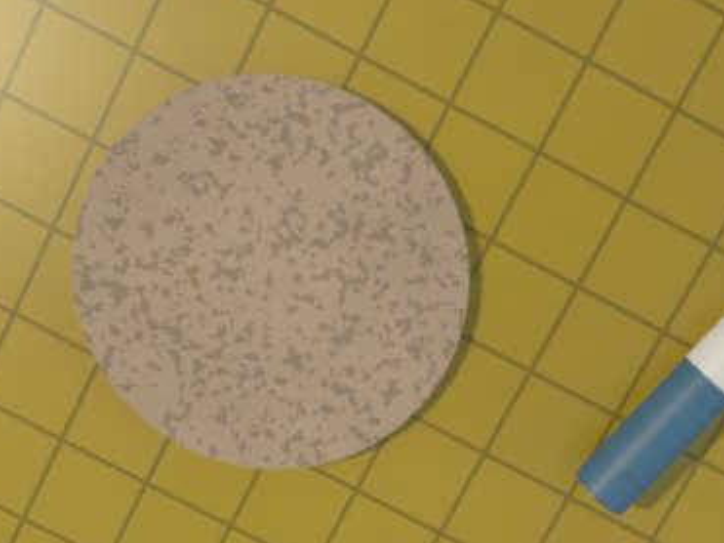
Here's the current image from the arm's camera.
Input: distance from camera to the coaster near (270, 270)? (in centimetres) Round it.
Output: That's 24 cm.
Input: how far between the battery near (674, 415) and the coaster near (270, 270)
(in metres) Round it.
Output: Around 0.10 m.
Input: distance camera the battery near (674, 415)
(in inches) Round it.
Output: It's roughly 9 in from the lens.
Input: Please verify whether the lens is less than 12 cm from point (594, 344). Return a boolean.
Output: false
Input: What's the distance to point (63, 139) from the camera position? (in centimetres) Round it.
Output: It's about 24 cm away.
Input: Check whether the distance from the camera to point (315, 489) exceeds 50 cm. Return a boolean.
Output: false
